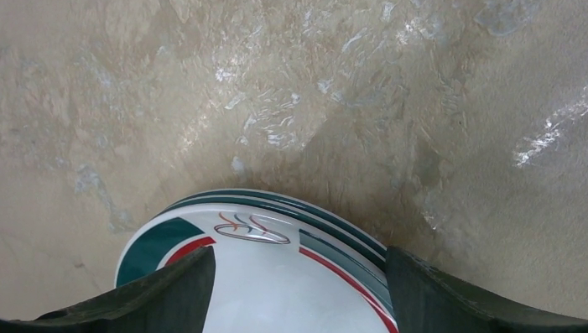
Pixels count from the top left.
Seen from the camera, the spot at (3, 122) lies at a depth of 26.5 cm.
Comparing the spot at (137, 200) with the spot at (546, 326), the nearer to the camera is the spot at (546, 326).
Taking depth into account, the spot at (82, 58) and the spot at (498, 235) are 24.2 cm apart.
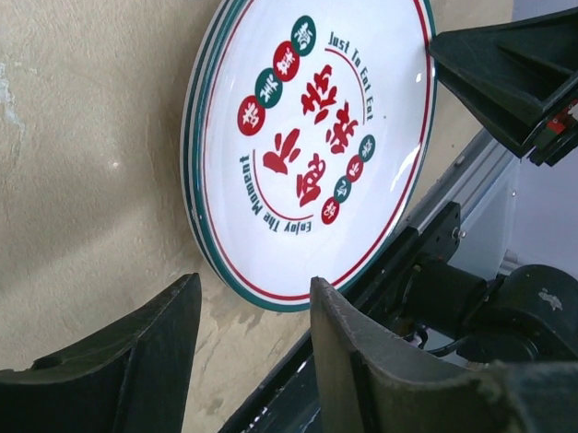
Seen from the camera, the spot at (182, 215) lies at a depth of 19.1 cm.
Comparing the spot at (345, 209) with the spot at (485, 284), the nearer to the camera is the spot at (345, 209).
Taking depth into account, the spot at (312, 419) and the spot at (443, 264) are 18.5 cm apart.
